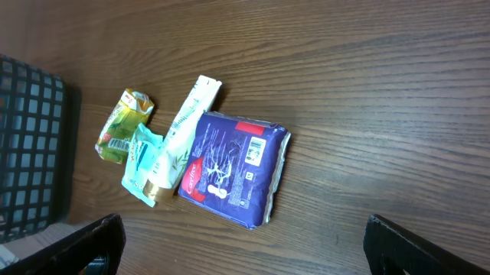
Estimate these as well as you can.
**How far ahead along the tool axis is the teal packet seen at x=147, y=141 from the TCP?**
about 316 millimeters

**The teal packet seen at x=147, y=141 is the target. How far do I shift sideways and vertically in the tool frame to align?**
168 millimeters left; 116 millimeters down

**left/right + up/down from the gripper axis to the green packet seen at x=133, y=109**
192 millimeters left; 65 millimeters down

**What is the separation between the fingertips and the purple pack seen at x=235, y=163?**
about 212 millimeters

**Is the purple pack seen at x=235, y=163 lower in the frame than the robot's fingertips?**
no

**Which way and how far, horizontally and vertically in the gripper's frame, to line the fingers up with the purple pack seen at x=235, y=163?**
10 millimeters left; 86 millimeters down

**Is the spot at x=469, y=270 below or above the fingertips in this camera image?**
below

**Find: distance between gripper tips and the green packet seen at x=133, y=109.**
about 394 millimeters

